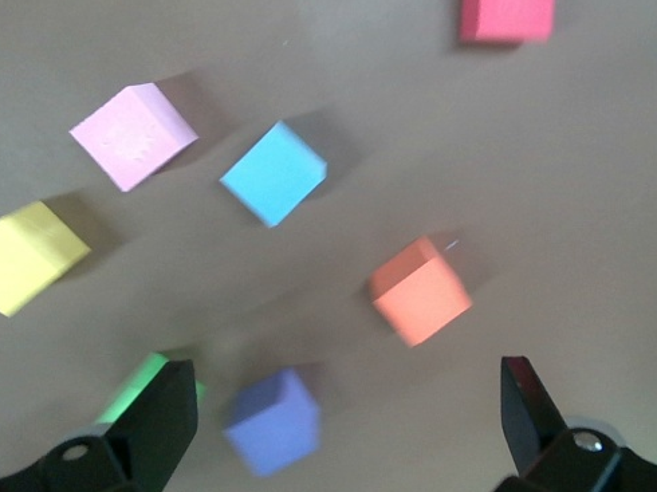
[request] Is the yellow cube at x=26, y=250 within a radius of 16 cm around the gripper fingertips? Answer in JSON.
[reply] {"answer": false}
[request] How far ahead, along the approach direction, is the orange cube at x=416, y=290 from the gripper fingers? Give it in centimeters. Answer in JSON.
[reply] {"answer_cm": 28.8}
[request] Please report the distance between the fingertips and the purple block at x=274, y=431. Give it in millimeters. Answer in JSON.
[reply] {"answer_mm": 367}
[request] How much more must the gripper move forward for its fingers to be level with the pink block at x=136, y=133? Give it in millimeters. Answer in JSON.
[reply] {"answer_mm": 256}
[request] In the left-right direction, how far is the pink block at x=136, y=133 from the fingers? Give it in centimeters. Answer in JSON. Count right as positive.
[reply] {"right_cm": -18.2}
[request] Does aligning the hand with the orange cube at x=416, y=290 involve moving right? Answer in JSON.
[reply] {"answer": true}
